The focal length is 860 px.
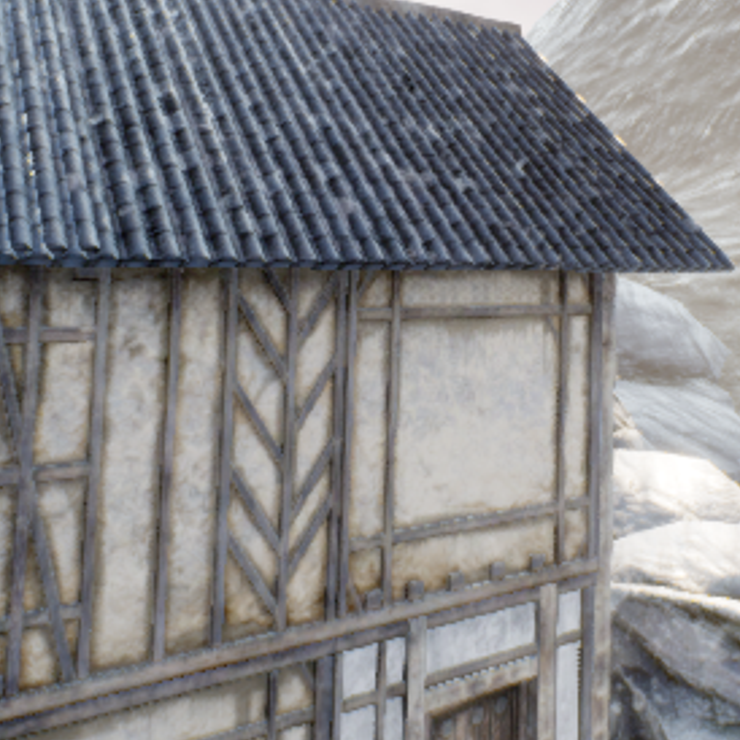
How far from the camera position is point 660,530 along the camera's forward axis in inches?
447

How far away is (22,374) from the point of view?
229 inches

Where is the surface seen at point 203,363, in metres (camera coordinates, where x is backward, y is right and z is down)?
(-6.38, -1.16, -0.10)

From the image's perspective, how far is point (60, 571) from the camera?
615cm

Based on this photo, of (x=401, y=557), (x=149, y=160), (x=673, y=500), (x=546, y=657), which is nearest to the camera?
(x=149, y=160)

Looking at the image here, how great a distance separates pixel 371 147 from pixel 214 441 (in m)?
2.74

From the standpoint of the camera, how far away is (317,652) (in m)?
7.12

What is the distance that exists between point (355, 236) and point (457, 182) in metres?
1.55

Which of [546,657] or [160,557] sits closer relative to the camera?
[160,557]

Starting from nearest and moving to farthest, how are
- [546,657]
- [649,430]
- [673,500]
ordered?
[546,657] < [673,500] < [649,430]

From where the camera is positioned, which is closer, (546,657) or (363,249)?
(363,249)

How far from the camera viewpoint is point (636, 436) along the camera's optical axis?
24.4 metres

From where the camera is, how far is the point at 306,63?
26.1 feet

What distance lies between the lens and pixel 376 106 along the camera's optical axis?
789 centimetres

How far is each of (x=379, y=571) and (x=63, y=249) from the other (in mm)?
3641

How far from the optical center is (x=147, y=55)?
7106 mm

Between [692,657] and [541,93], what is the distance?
6.15 m

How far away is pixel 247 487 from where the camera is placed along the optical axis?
21.9 feet

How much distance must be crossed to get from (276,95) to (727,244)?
5402cm

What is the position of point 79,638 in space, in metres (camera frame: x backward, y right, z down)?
(-6.24, -1.83, 1.63)

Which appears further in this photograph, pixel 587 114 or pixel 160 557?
pixel 587 114

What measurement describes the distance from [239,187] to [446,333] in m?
2.19

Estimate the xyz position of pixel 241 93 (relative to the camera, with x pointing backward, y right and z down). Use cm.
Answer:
(-717, -110, -238)
